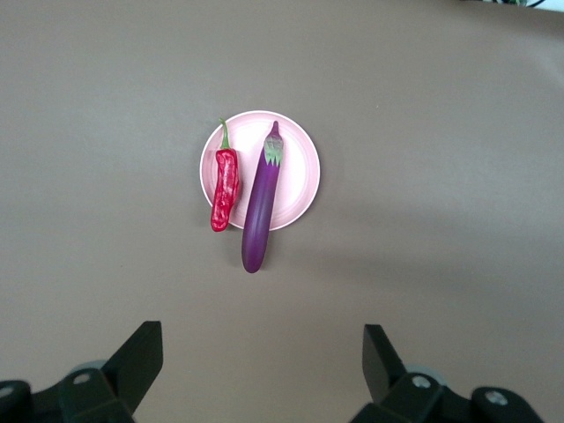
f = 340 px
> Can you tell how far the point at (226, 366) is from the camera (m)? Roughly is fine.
0.63
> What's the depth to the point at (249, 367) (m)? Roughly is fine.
0.63
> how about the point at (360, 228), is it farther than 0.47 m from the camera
Yes
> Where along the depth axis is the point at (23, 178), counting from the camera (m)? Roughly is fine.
0.59
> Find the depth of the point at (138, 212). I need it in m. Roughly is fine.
0.60
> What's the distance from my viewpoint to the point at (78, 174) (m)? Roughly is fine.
0.59
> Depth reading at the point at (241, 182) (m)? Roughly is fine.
0.59
